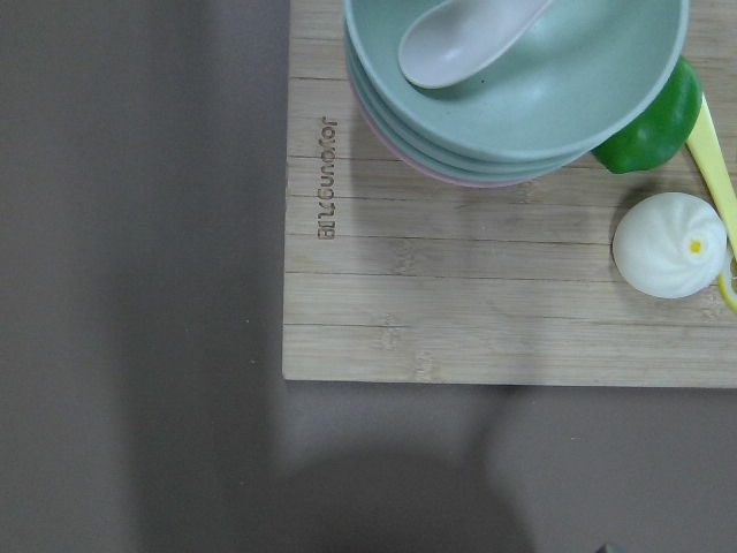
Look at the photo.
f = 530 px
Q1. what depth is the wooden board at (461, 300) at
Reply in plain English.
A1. Along the camera's viewing axis, the wooden board at (461, 300) is 31.7 centimetres out.

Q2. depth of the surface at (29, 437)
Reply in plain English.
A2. The distance from the camera to the surface at (29, 437) is 32.9 centimetres.

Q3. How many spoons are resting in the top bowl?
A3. One

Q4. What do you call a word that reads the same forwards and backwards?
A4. A palindrome

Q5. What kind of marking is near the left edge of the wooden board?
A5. Engraved brand lettering

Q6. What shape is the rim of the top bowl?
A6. Round

